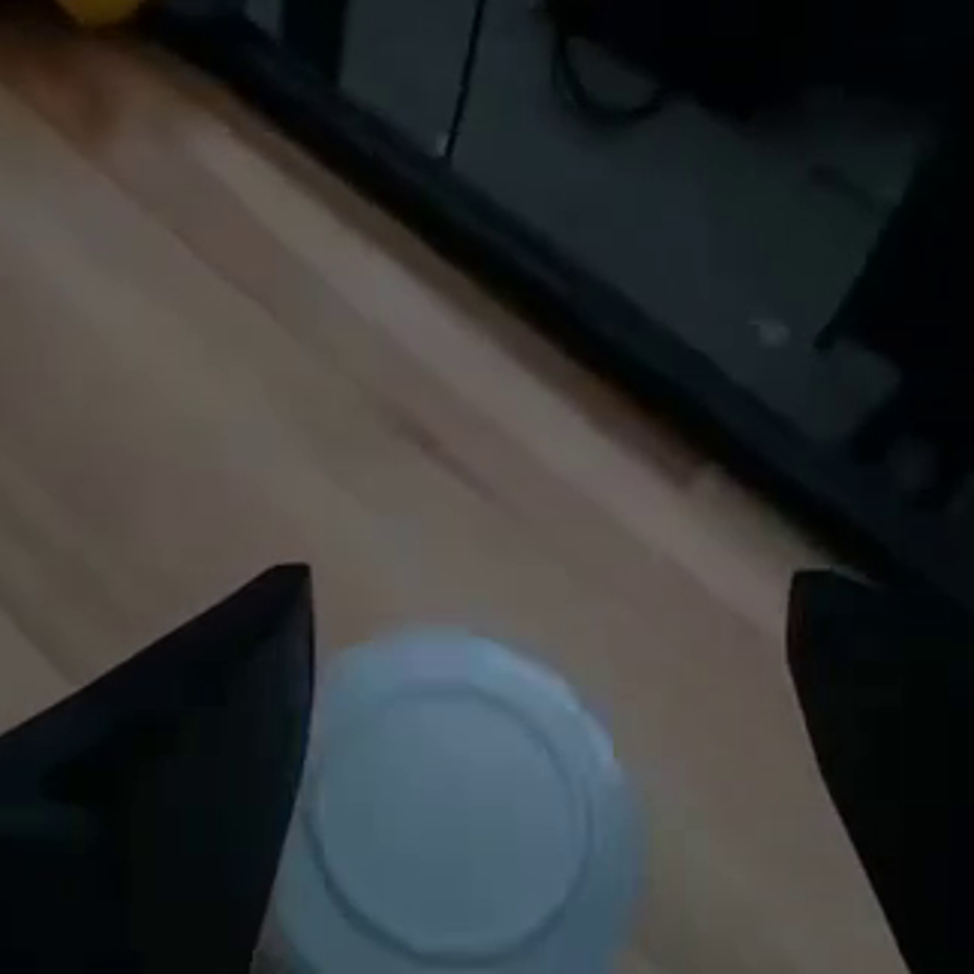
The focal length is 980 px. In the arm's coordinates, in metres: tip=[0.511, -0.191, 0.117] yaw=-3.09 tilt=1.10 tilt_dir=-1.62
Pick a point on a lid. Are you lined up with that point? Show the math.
Lid: pixel (455, 798)
Where the gripper would land if it went straight down: (530, 678)
Gap right in the picture ≈ -0.009 m
Gap up in the picture ≈ -0.017 m
Picture right, in the arm's axes = (cos(yaw), sin(yaw)) = (cos(-3.09), sin(-3.09)) = (-0.999, -0.052)
Picture up, in the arm's axes = (-sin(yaw), cos(yaw)) = (0.052, -0.999)
Move = gap right × picture right + gap up × picture up = -0.009 × (-0.999, -0.052) + (-0.017) × (0.052, -0.999) = (0.008, 0.017) m
Target = tip + move = (0.511, -0.191) + (0.008, 0.017) = (0.519, -0.174) m
Length of the move = √(0.008² + 0.017²) = 0.019 m
Lined up (within 0.02 m)? 0.019 < 0.02, so yes
